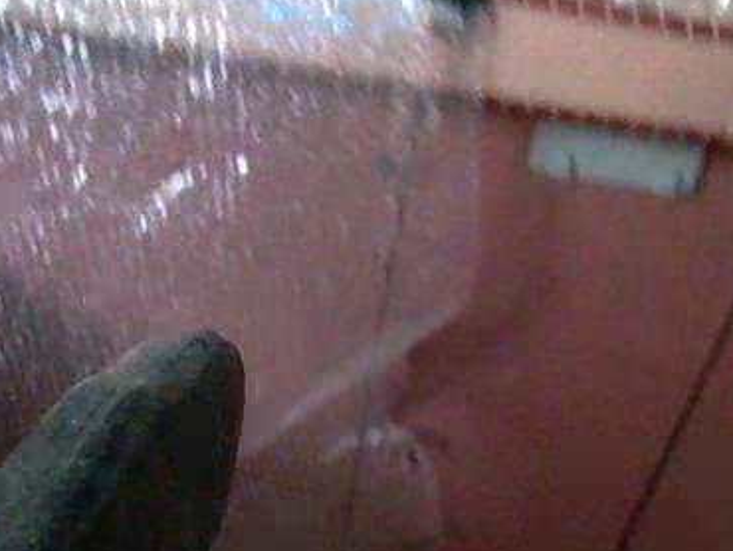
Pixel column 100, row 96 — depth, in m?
0.566 m
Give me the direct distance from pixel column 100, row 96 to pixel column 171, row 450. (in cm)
53.2 cm
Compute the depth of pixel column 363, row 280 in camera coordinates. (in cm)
63.6 cm
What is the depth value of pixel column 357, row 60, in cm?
55.5 cm
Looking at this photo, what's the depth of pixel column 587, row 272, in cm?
73.4 cm
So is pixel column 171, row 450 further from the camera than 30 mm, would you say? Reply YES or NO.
YES
